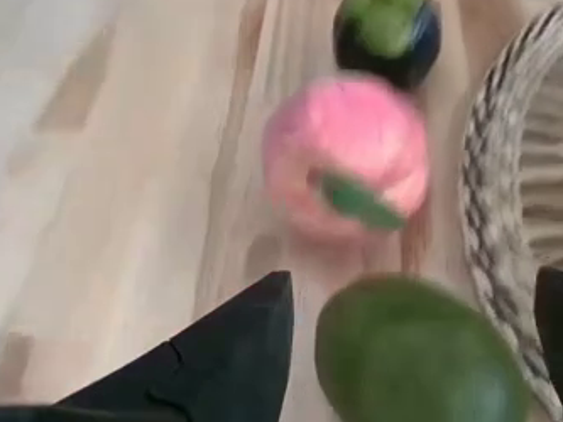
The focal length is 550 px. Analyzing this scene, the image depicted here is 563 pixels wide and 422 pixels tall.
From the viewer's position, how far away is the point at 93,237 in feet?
0.953

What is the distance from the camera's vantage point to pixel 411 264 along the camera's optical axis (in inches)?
9.82

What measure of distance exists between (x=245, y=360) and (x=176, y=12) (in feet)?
1.172

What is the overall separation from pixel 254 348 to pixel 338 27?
0.801 feet

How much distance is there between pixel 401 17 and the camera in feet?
0.889

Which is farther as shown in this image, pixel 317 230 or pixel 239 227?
pixel 239 227

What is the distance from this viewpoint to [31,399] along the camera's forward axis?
248 millimetres

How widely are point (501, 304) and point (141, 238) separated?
17.5 centimetres

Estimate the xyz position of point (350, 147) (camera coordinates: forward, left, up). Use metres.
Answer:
(0.211, -0.028, 0.025)

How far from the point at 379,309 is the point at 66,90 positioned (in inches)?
10.40

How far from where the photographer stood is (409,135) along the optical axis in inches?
8.72

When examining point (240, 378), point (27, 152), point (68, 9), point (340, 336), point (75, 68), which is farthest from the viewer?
point (68, 9)

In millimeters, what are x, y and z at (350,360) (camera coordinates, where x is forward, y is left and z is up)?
(182, -24, -50)

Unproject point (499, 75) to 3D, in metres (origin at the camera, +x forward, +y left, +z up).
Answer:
(0.302, -0.128, 0.080)

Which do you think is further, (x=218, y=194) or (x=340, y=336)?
(x=218, y=194)

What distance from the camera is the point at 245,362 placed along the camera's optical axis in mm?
77

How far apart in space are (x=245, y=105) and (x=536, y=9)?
20.1cm

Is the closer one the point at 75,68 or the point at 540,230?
the point at 540,230

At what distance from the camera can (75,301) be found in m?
0.271

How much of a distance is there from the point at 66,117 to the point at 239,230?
142 millimetres

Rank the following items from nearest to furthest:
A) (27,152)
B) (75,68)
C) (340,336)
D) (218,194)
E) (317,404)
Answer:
(340,336) → (317,404) → (218,194) → (27,152) → (75,68)

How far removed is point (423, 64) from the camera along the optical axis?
0.942 ft

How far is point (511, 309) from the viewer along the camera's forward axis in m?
0.225
